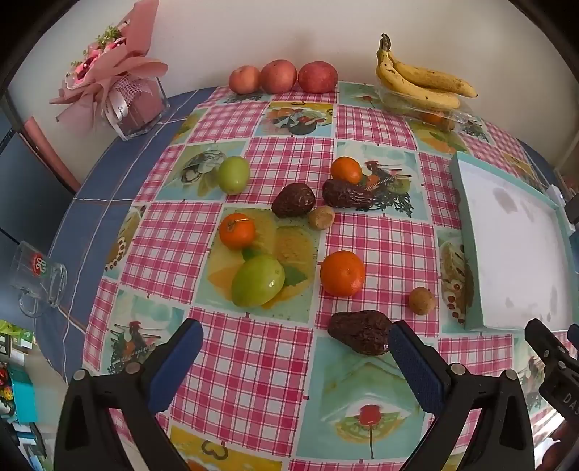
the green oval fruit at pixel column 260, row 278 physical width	0.04 m
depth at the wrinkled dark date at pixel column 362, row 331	0.16 m
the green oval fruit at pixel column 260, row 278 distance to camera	0.17 m
